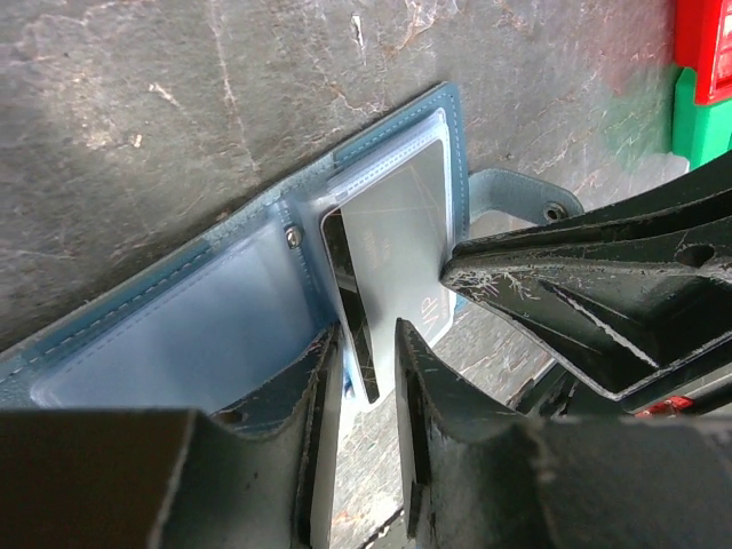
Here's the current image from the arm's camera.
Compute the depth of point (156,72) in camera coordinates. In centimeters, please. That's 8.9cm.
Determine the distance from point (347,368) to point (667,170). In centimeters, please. It's about 43.8cm.
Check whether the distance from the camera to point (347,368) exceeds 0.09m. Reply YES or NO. YES
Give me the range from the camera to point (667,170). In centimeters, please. The depth is 44.3cm.
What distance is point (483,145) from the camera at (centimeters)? 18.5cm, roughly.
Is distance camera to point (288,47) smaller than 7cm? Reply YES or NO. NO
